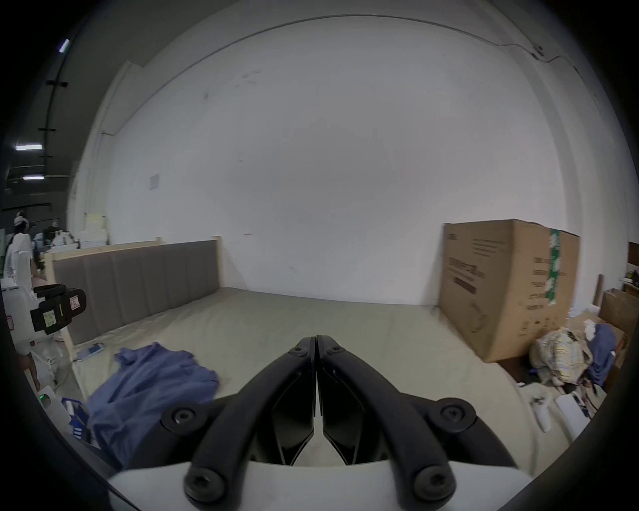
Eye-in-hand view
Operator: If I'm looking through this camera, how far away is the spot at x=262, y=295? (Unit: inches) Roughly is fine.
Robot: 46
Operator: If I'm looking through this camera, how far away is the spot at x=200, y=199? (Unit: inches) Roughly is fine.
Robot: 52
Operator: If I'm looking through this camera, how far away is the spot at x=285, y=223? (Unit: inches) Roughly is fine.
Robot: 46
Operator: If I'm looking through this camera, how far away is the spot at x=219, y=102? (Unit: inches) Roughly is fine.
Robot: 46
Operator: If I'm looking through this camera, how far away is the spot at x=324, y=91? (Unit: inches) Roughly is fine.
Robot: 39
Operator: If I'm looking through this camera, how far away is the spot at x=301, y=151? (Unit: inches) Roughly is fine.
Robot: 43
